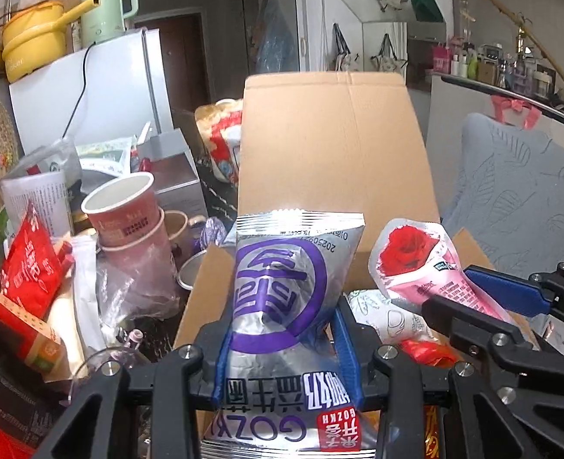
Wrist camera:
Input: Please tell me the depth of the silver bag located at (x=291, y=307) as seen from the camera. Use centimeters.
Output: 9.1 centimeters.
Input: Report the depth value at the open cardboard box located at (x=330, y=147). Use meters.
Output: 0.292 meters.
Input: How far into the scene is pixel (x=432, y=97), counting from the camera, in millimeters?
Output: 1290 millimeters.
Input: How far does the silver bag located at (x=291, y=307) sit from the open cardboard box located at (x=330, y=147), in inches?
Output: 9.5 inches.
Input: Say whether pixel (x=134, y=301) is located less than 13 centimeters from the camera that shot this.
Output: No.
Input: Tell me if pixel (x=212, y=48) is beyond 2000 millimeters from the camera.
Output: Yes.
